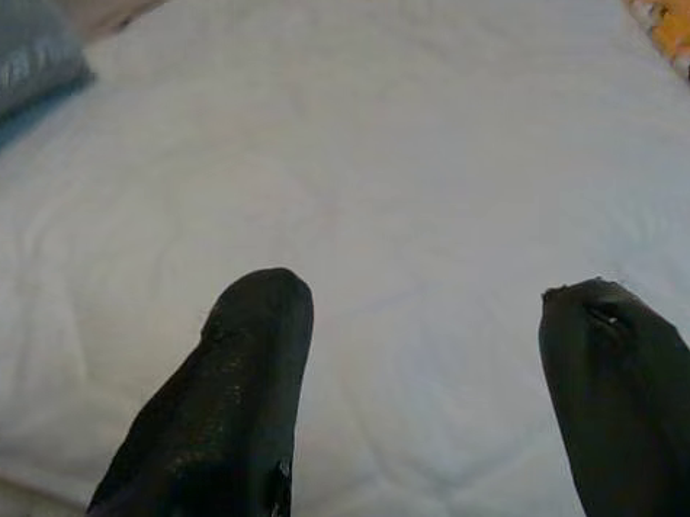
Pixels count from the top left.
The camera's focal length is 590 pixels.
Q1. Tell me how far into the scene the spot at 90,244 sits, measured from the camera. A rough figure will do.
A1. about 46 cm

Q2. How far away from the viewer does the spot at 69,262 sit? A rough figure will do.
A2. about 44 cm

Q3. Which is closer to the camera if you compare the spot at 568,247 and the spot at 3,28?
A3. the spot at 568,247

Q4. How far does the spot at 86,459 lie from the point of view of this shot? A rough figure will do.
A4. about 38 cm

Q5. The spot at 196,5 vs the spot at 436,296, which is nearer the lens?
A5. the spot at 436,296

